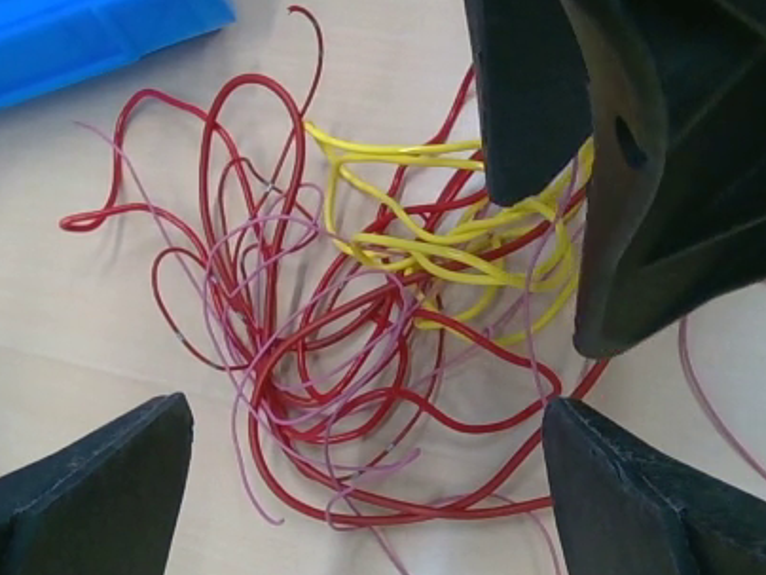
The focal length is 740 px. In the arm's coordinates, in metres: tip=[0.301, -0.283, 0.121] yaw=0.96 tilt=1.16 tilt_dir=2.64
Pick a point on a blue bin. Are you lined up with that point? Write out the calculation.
Blue bin: at (71, 16)
Spot straight below the gripper: (451, 455)
Error right in the picture ≈ -0.120 m
Error up in the picture ≈ 0.148 m
Picture right, in the arm's axes = (cos(yaw), sin(yaw)) = (cos(0.96), sin(0.96)) = (0.574, 0.819)
Picture up, in the arm's axes = (-sin(yaw), cos(yaw)) = (-0.819, 0.574)
Move = error right × picture right + error up × picture up = -0.120 × (0.574, 0.819) + 0.148 × (-0.819, 0.574) = (-0.190, -0.013) m
New position = tip + move = (0.301, -0.283) + (-0.190, -0.013) = (0.111, -0.296) m
Length of the move = √((-0.190)² + (-0.013)²) = 0.190 m
Lined up (within 0.02 m)? 0.190 ≥ 0.02, so no
